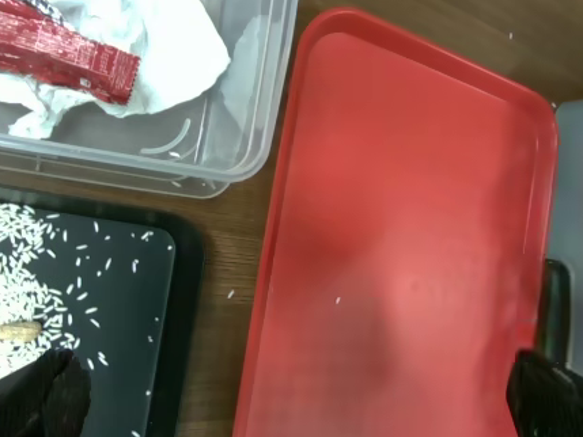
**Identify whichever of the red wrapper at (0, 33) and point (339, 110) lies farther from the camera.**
point (339, 110)

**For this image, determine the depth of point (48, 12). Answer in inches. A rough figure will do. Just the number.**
9

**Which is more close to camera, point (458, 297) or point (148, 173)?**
point (148, 173)

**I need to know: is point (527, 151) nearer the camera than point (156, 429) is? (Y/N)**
N

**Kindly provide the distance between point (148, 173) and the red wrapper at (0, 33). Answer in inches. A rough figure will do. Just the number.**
4

